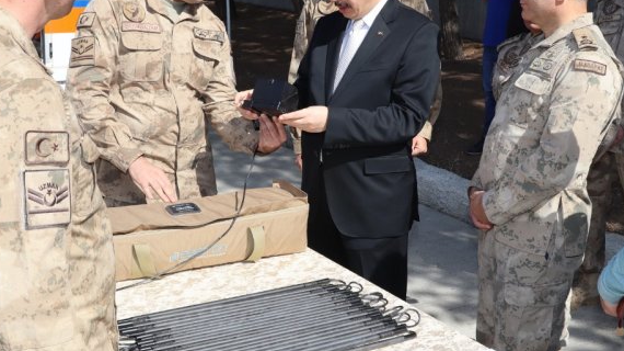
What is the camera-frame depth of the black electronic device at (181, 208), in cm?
327.3
